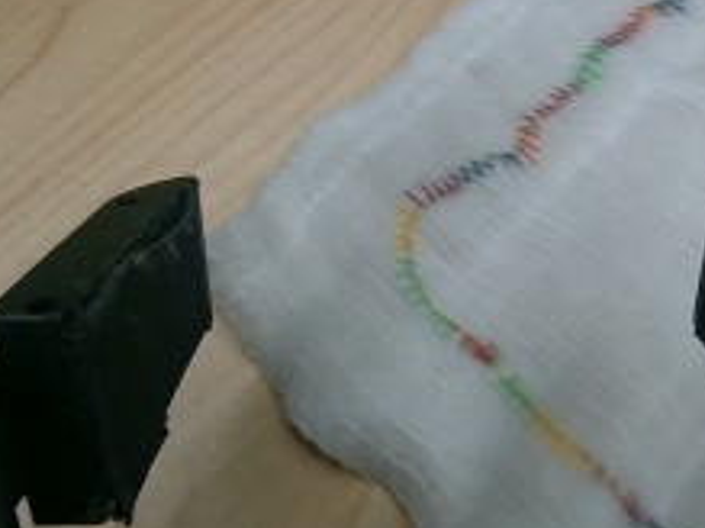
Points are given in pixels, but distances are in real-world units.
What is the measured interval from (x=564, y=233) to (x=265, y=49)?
74 mm

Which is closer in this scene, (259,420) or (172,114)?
(259,420)

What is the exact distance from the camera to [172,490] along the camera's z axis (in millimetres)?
115

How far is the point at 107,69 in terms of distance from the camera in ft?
0.485

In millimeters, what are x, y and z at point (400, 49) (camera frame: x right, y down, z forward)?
(11, -46, 149)

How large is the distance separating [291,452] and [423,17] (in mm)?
96

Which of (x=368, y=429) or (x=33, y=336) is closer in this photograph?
(x=33, y=336)

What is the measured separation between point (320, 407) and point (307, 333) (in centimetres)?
1.3

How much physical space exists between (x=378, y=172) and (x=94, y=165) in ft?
0.180

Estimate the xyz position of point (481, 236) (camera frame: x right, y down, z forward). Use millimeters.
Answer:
(25, -5, 132)

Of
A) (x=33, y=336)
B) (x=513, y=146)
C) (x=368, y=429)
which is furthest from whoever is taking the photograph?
(x=513, y=146)

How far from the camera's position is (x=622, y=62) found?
0.148 meters

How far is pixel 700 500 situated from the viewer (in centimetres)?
11.3

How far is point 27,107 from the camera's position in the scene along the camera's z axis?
14.4 centimetres

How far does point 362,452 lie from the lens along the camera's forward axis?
117 millimetres

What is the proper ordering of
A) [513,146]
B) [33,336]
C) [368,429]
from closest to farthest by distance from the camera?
[33,336], [368,429], [513,146]

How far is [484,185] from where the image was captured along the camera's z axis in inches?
5.35

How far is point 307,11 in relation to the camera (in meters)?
0.154

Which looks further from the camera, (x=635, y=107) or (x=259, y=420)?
(x=635, y=107)

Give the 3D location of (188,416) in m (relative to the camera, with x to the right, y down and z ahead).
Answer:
(-0.027, 0.025, 0.120)

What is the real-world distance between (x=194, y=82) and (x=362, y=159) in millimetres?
39

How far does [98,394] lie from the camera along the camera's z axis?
7.2 centimetres

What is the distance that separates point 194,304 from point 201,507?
3.8 cm
